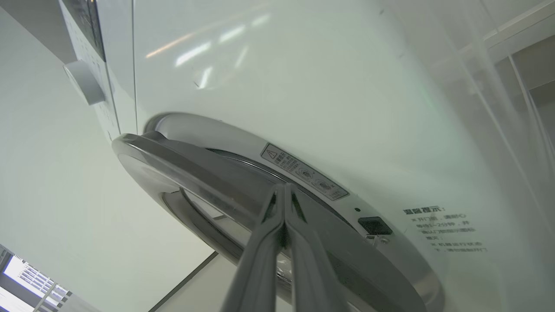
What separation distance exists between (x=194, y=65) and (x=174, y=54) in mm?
19

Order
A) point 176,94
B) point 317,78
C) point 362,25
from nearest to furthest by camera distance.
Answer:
point 362,25
point 317,78
point 176,94

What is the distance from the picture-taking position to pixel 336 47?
0.085m

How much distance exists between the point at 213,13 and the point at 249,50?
0.026 metres

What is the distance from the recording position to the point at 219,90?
5.56 inches

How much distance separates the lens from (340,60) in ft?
0.287

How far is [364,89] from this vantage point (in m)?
0.089

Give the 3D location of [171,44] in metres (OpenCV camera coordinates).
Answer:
(-0.070, -0.074, 0.141)

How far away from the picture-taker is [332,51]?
87mm

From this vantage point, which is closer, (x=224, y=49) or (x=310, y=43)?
(x=310, y=43)

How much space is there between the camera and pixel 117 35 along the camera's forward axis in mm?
173

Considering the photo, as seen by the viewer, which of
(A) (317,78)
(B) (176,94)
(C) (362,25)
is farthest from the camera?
(B) (176,94)

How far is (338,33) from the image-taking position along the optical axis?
8.1 centimetres

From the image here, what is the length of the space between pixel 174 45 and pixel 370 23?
4.87 inches

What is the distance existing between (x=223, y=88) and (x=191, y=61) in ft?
0.094

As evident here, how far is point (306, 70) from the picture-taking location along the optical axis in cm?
9.9

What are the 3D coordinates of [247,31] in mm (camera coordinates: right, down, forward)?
(-14, -60, 102)

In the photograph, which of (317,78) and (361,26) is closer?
(361,26)

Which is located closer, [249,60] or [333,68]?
[333,68]

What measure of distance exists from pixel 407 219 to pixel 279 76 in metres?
0.105

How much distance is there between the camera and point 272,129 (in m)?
0.128

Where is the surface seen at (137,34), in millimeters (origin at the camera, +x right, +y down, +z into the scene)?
(-104, -91, 157)
